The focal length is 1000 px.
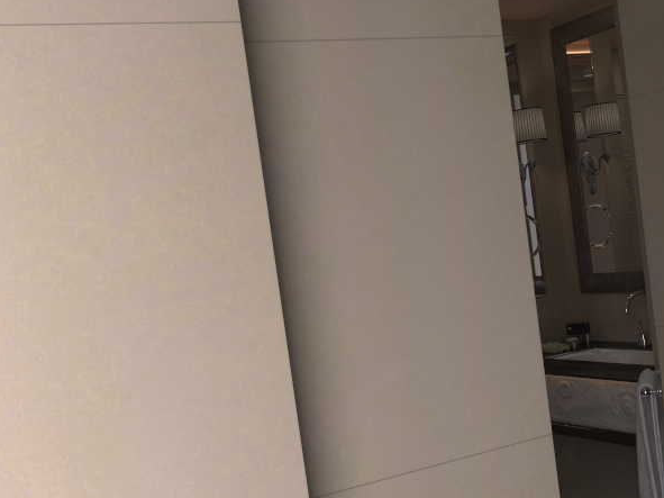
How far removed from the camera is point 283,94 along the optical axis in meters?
1.40

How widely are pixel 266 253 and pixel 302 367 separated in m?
0.21

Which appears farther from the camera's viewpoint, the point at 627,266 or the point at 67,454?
the point at 627,266

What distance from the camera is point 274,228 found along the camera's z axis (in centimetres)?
138

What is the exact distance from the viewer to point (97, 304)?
3.80 feet

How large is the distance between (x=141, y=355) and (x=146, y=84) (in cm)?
32

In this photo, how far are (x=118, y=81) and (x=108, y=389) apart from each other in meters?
0.36

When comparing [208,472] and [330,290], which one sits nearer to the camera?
[208,472]

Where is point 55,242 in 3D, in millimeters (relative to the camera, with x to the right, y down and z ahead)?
(-310, -7, 1143)

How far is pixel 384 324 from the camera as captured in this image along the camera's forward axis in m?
1.44

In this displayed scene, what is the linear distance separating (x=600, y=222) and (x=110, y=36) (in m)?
3.91

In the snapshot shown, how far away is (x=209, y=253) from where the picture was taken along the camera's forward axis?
4.00ft

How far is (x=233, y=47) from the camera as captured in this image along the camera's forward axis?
1.25 m

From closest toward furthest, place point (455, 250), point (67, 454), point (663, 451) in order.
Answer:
point (67, 454) < point (455, 250) < point (663, 451)

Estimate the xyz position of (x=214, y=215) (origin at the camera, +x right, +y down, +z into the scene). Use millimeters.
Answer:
(-142, -40, 1224)

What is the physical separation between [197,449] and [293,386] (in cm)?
22

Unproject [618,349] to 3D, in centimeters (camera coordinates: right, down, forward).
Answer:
(135, 47, 459)

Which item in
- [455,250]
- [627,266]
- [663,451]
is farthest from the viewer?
[627,266]

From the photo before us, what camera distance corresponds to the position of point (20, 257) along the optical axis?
3.69ft

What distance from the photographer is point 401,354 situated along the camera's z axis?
1.45m

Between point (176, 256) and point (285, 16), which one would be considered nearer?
point (176, 256)

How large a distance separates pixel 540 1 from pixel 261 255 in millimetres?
3761

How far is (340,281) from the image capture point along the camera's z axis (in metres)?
1.42
